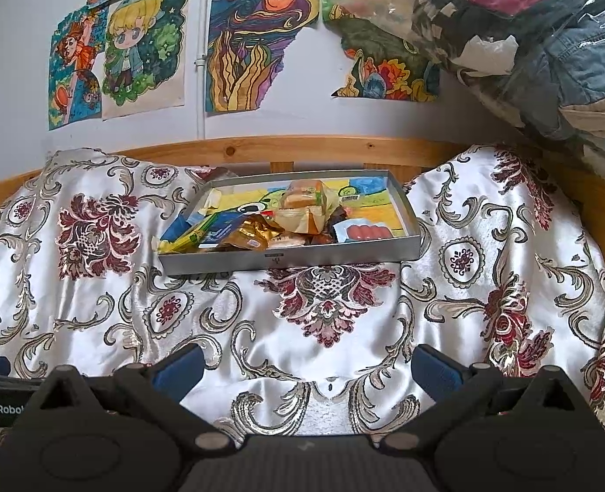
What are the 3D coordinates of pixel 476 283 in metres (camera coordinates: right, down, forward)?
(0.192, 0.039, 0.319)

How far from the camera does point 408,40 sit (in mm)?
461

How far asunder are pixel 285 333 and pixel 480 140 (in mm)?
614

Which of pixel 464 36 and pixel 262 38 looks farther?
pixel 262 38

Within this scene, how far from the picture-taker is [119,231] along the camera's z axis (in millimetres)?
429

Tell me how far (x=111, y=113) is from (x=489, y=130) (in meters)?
0.93

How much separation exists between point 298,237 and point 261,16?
54.5cm

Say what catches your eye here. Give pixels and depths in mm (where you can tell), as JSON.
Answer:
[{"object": "sausage pack", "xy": [364, 231], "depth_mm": 399}, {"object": "snacks", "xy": [287, 221], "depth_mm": 409}, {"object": "clear-wrapped bun", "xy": [304, 200]}]

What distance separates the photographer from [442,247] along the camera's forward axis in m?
0.39

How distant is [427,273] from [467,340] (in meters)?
0.11

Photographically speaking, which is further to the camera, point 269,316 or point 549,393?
point 269,316

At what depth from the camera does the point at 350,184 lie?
0.59m

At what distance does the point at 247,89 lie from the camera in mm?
658

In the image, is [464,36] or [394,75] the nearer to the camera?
[464,36]

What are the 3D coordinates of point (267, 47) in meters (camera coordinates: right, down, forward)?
(-0.078, -0.442, 0.621)

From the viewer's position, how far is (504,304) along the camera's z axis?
9.35 inches

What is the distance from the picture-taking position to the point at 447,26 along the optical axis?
35.2cm

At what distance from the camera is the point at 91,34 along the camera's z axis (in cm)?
62.1
